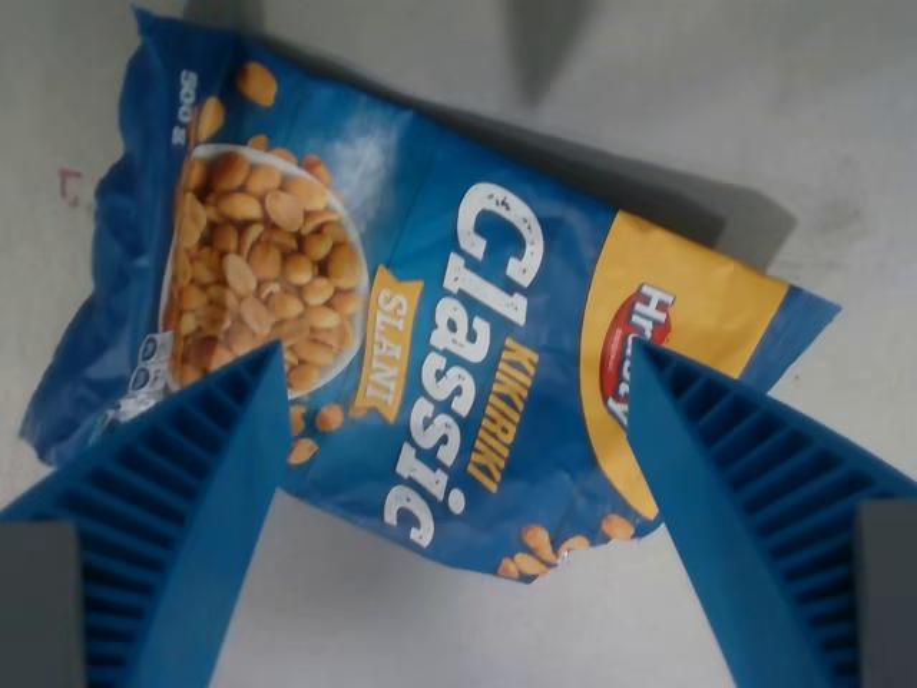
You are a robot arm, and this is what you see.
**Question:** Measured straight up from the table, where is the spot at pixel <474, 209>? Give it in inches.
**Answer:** About 0.7 in.

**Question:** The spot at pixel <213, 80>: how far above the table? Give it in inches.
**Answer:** About 0.7 in.

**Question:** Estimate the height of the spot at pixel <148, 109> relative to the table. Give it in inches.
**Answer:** About 1.3 in.

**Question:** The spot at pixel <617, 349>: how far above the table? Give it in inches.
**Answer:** About 1.1 in.

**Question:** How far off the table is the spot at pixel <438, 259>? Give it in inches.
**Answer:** About 0.7 in.

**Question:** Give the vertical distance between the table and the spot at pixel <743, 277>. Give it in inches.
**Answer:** About 1.2 in.

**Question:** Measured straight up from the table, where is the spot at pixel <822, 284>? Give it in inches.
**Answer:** About 0.0 in.

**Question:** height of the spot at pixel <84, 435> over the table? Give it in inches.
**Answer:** About 1.5 in.

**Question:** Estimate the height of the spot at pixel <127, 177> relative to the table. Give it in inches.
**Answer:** About 1.3 in.

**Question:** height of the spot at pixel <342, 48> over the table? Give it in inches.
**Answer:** About 0.0 in.

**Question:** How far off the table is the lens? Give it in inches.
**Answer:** About 10.9 in.

